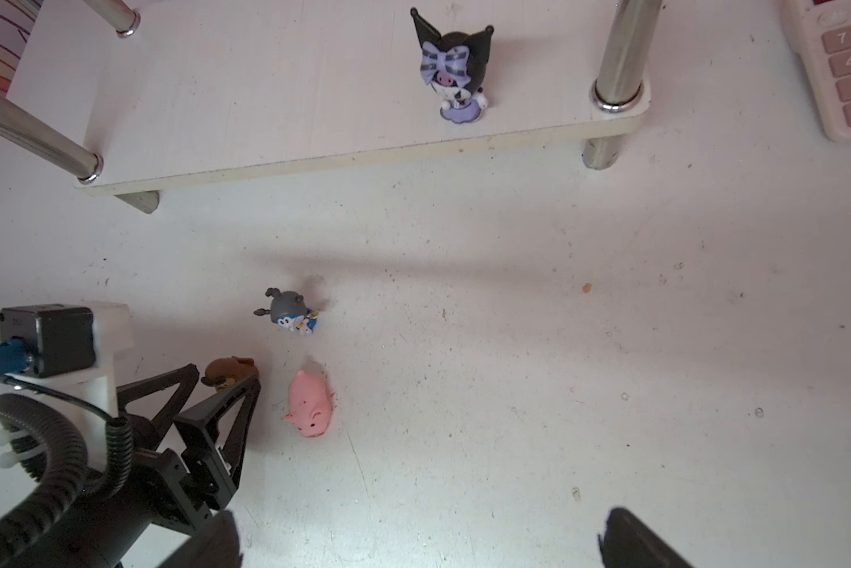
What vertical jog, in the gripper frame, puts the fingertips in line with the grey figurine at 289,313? 55 mm down.
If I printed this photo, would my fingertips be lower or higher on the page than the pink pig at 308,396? Lower.
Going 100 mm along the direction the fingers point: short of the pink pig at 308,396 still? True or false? True.
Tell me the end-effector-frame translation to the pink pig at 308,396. 89 mm left, then 107 mm down, then 185 mm forward.
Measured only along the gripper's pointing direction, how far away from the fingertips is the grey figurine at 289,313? About 220 mm.
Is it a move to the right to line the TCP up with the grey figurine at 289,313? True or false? False.
